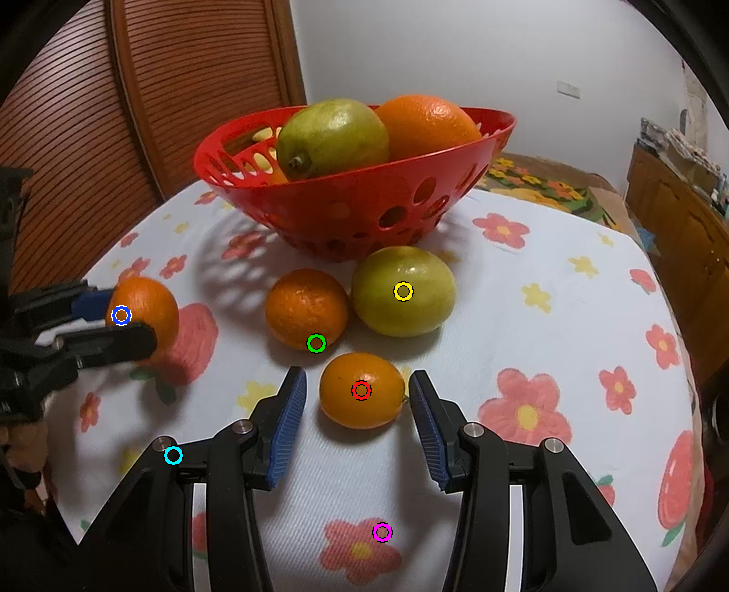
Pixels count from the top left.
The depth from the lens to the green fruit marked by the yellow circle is 13 centimeters.
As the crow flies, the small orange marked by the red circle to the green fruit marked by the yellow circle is 5 centimeters.
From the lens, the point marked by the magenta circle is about 9 centimeters away.
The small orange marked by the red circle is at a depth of 11 centimeters.
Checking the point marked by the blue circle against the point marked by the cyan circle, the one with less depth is the point marked by the cyan circle.
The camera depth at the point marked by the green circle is 14 centimeters.
